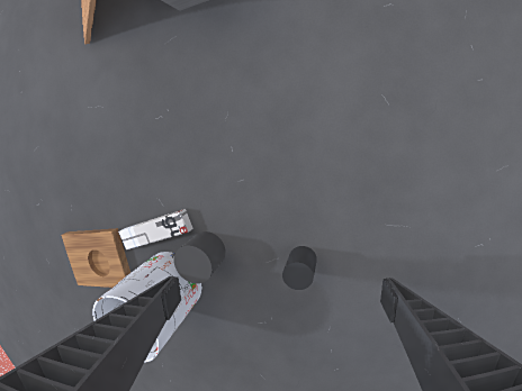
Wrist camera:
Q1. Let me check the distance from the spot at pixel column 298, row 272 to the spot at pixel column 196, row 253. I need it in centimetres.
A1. Approx. 6.1 cm.

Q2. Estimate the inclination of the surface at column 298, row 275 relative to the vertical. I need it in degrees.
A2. Approx. 90°.

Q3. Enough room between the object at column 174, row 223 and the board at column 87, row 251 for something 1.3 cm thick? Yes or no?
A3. No.

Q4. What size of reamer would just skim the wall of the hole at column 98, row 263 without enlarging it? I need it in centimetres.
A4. Approx. 2.3 cm.

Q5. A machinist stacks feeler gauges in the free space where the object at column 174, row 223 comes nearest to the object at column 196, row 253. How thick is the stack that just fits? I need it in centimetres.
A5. Approx. 0.4 cm.

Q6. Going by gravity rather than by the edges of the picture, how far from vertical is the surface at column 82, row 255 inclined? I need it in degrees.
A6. Approx. 88°.

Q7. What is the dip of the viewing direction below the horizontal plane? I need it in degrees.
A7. Approx. 70°.

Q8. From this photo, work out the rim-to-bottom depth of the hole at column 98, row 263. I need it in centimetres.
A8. Approx. 0.5 cm.

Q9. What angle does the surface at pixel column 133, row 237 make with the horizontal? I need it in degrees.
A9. Approx. 0°.

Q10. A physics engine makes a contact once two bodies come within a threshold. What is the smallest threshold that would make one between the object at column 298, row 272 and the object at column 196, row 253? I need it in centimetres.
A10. Approx. 4.2 cm.

